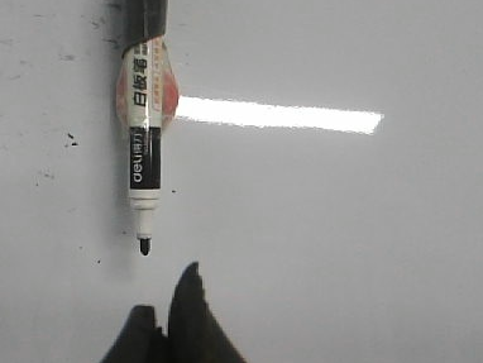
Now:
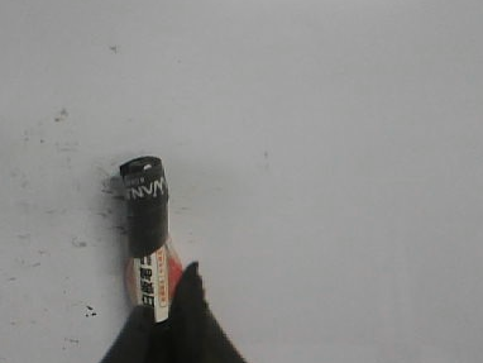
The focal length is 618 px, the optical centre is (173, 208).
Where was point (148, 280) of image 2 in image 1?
[142, 73]
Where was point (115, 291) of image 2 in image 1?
[101, 118]
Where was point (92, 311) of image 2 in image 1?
[73, 141]
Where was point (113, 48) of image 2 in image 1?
out of view
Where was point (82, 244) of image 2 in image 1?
[69, 58]
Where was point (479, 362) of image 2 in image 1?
out of view
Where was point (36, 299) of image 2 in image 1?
[11, 120]
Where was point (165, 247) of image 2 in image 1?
[162, 44]
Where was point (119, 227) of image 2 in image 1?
[111, 40]
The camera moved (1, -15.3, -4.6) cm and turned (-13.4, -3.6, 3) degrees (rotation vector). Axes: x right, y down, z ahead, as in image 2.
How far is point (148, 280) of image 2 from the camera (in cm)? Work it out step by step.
In image 1: (142, 73)
Lens distortion: small
Corrected for the turn = (142, 73) rotated by (13.4, 3.6, -3) degrees = (168, -88)
Parallax in y = -88 - 280 = -368 px
Pixels from centre = -88 - 208 = -296 px
Depth = (focal length * move down - pixels from centre * move ahead) / parallax = (618 * (-15.3) - (-296) * (-4.6)) / (-368) = (-9455.4 - 1361.6) / (-368) = -10817 / (-368) = 29.4 cm
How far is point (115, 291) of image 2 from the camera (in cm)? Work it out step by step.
In image 1: (101, 118)
Lens distortion: small
Corrected for the turn = (101, 118) rotated by (13.4, 3.6, -3) degrees = (128, -34)
Parallax in y = -34 - 291 = -325 px
Pixels from centre = -34 - 208 = -242 px
Depth = (focal length * move down - pixels from centre * move ahead) / parallax = (618 * (-15.3) - (-242) * (-4.6)) / (-325) = (-9455.4 - 1113.2) / (-325) = -10568.6 / (-325) = 32.5 cm
